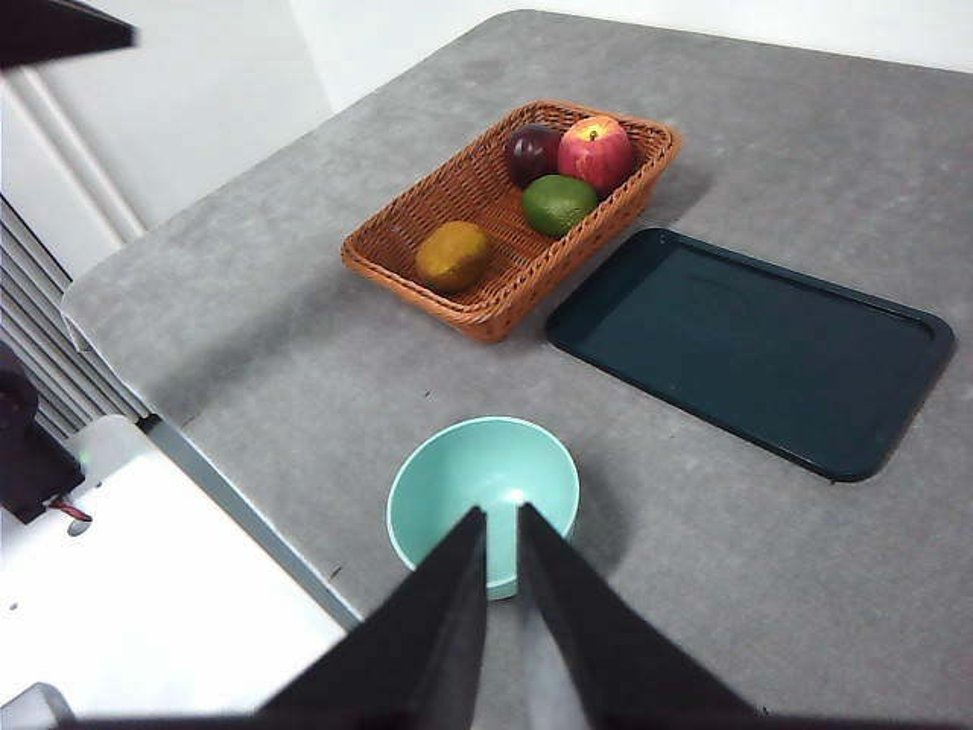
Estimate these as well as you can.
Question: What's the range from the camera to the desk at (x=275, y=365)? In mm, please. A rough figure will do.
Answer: approximately 615mm

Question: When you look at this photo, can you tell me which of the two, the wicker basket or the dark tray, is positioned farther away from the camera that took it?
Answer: the wicker basket

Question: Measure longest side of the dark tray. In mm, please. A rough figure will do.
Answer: approximately 269mm

